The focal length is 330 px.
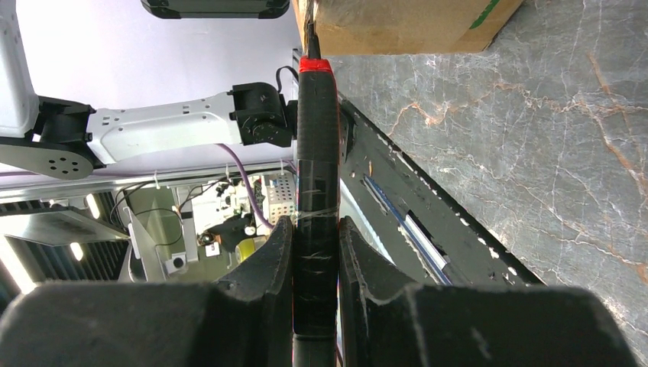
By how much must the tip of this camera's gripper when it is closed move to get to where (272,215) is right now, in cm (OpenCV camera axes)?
(-12.7, 6.2, 70.4)

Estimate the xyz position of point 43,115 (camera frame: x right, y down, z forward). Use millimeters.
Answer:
(-367, -91, 431)

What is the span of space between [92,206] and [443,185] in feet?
2.77

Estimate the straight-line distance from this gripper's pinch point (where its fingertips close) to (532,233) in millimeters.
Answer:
131

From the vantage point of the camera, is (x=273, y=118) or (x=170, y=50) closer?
(x=273, y=118)

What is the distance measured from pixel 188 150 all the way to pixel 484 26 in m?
0.76

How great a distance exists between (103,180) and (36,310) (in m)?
0.89

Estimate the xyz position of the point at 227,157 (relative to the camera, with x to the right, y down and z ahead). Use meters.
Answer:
(-0.248, -0.070, 0.861)

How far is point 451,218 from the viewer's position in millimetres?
264

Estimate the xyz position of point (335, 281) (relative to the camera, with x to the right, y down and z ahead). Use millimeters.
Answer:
(5, 35, 120)

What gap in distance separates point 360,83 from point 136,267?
1.815 feet

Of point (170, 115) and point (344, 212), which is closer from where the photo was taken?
point (170, 115)

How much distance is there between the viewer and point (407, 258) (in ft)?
1.10

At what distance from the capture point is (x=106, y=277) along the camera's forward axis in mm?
3904

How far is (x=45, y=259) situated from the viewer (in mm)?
3092

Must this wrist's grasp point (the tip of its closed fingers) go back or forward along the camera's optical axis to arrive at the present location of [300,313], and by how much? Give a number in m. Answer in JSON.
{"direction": "back", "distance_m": 0.035}

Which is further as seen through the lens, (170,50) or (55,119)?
(170,50)

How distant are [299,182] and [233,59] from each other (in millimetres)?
702

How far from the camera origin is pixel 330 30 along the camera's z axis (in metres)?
0.16

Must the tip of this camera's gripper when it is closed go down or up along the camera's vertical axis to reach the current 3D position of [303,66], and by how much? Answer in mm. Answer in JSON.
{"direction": "up", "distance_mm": 63}

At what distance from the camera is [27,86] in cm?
37.8

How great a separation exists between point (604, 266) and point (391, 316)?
0.559ft

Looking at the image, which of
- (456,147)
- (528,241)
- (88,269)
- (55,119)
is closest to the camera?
(528,241)

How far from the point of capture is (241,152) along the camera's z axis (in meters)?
0.86

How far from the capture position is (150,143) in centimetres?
45.9

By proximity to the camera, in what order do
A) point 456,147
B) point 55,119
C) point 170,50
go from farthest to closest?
point 170,50, point 55,119, point 456,147

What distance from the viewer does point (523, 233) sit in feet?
0.65
